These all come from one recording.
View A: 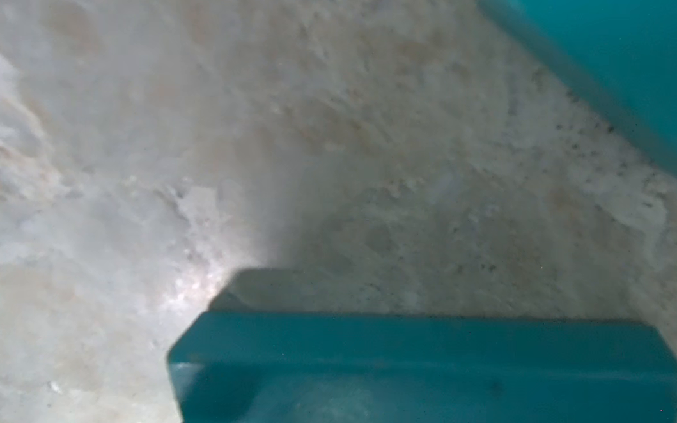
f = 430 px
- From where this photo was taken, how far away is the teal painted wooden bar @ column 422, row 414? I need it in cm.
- Measured from the camera, the teal painted wooden bar @ column 422, row 414 is 7.5 cm away.
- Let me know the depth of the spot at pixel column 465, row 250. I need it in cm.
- The estimated depth of the spot at pixel column 465, row 250 from the camera is 7.9 cm.
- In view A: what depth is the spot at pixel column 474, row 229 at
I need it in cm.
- The z-distance from the camera to the spot at pixel column 474, row 229 is 7.7 cm.
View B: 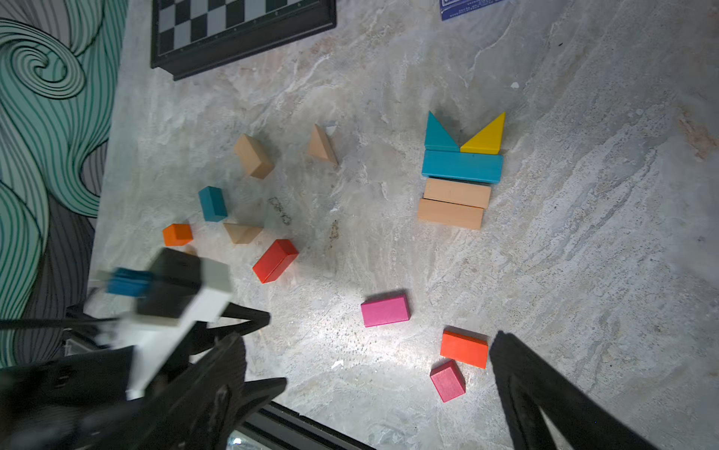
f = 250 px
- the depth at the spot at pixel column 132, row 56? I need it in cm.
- The depth at the spot at pixel column 132, row 56 is 55.5 cm.
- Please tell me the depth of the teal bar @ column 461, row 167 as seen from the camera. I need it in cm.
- From the viewpoint of this photo, the teal bar @ column 461, row 167 is 30.7 cm away.
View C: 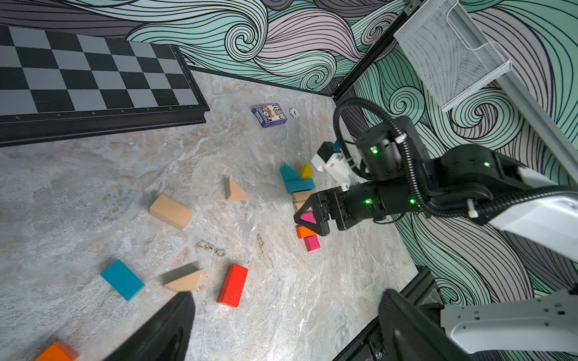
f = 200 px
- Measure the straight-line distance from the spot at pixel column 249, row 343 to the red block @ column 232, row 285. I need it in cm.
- The distance from the spot at pixel column 249, row 343 to the red block @ column 232, row 285 is 9.8 cm.
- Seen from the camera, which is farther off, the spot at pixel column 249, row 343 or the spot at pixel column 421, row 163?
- Given the spot at pixel column 249, row 343 and the spot at pixel column 421, row 163, the farther one from the lens is the spot at pixel column 249, row 343.
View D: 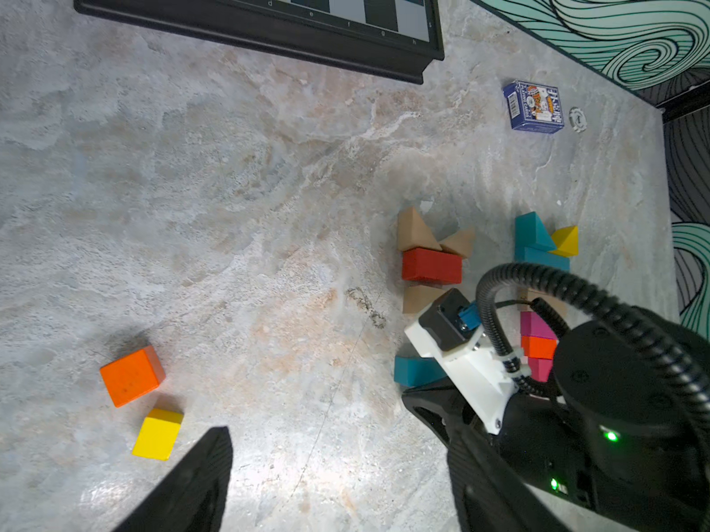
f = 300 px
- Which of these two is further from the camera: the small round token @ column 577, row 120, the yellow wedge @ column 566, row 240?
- Between the small round token @ column 577, row 120 and the yellow wedge @ column 566, row 240, the object deeper in the scene is the small round token.
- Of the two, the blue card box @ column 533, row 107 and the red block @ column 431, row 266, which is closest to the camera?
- When the blue card box @ column 533, row 107 and the red block @ column 431, row 266 are compared by distance to the camera, the closer is the red block.
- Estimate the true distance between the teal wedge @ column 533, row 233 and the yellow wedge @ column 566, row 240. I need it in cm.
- The distance of the teal wedge @ column 533, row 233 from the yellow wedge @ column 566, row 240 is about 6.0 cm.
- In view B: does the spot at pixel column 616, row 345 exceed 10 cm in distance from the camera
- yes
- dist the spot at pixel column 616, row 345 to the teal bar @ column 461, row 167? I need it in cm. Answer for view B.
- In the real scene, the spot at pixel column 616, row 345 and the teal bar @ column 461, row 167 are separated by 23.4 cm, point to point.
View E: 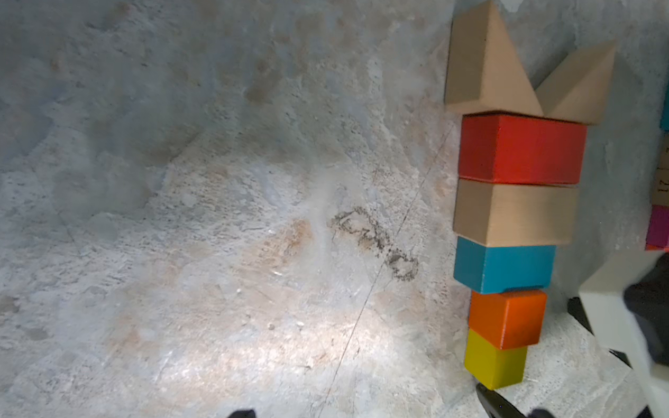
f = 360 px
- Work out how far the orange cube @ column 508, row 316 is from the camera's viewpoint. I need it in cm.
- From the look of it, the orange cube @ column 508, row 316 is 17.5 cm from the camera.
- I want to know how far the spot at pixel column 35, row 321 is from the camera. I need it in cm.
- The spot at pixel column 35, row 321 sits 14.6 cm from the camera.
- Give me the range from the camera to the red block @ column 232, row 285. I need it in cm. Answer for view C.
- The range from the camera to the red block @ column 232, row 285 is 34.0 cm.
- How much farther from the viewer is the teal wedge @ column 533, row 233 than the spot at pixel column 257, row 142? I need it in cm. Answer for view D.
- Depth-wise, the teal wedge @ column 533, row 233 exceeds the spot at pixel column 257, row 142 by 10.8 cm.
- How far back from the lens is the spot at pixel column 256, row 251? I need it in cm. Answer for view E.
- The camera's distance to the spot at pixel column 256, row 251 comes out to 16.3 cm.
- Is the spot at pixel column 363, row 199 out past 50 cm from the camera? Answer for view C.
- no
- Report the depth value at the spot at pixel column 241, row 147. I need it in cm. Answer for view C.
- Measured from the camera, the spot at pixel column 241, row 147 is 50.1 cm away.
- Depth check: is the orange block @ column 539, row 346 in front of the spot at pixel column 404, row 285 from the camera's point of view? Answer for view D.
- no
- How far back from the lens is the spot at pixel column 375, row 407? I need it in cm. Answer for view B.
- From the look of it, the spot at pixel column 375, row 407 is 33.1 cm from the camera.
